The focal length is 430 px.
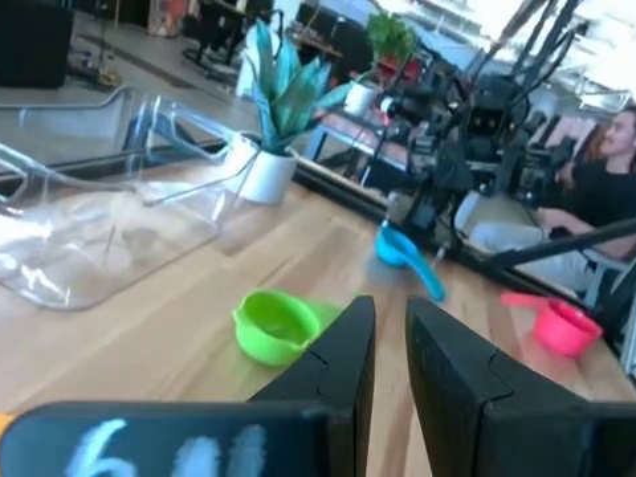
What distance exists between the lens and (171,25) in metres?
5.794

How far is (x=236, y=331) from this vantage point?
34.0 cm

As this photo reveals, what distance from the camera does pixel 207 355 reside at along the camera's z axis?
0.328 meters

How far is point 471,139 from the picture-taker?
21.49 inches

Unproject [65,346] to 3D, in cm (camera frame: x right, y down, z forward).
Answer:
(-16.2, 7.0, 29.0)

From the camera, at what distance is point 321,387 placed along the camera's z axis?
62 millimetres

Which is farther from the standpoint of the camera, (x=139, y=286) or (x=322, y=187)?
(x=322, y=187)

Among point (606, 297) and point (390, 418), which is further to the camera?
point (606, 297)

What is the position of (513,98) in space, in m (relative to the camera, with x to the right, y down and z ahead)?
(0.254, -0.182, 0.537)

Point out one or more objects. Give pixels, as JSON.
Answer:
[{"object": "seated person", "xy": [606, 186]}]

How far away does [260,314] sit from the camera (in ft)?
1.183

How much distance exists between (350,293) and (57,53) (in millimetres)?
3547

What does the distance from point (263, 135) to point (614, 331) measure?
657mm

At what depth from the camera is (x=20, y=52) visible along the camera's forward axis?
2.957m

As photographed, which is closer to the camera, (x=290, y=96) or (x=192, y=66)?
(x=290, y=96)

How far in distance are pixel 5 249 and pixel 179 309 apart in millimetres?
136

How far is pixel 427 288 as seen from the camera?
59.0 cm

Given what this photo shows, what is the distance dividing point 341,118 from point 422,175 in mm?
1322
